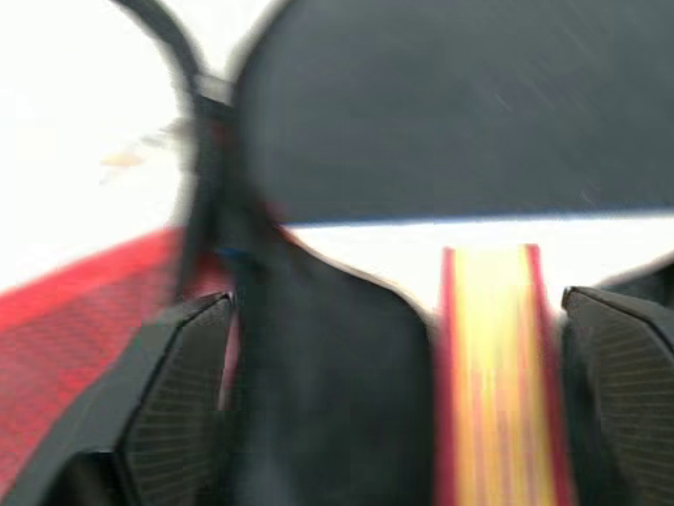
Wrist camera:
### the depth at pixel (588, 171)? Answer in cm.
15.3 centimetres

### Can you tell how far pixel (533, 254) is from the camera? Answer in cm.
12.8 centimetres

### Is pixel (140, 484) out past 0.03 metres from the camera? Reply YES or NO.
YES

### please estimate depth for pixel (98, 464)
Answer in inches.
2.3 inches

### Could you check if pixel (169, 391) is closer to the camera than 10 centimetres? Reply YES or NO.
YES

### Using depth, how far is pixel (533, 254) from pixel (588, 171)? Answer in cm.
4.4 centimetres

